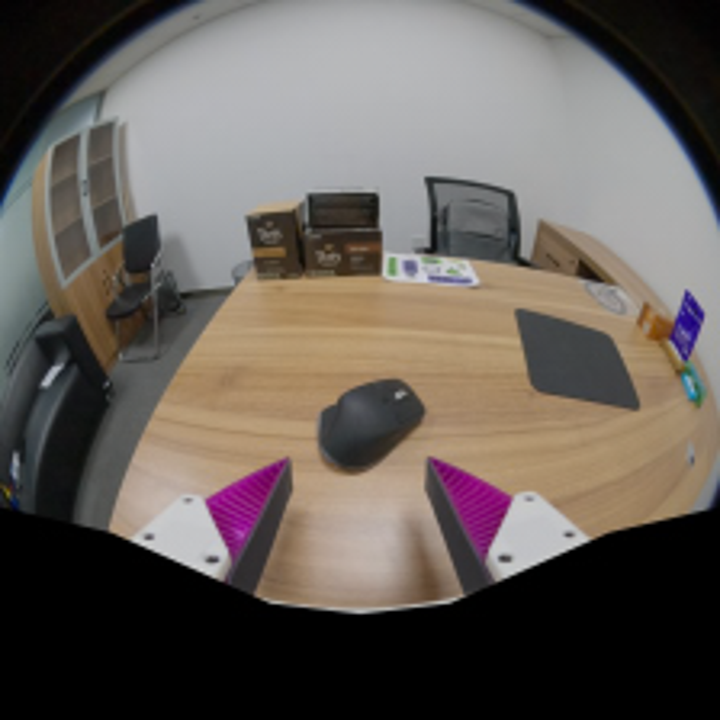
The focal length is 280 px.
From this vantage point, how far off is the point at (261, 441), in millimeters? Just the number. 280
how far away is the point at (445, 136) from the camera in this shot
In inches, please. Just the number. 46.2
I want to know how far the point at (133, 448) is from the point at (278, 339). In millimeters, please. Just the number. 1268
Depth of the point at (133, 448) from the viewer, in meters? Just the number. 0.993
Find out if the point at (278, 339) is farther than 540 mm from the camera No.
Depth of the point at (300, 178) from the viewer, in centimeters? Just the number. 141.3
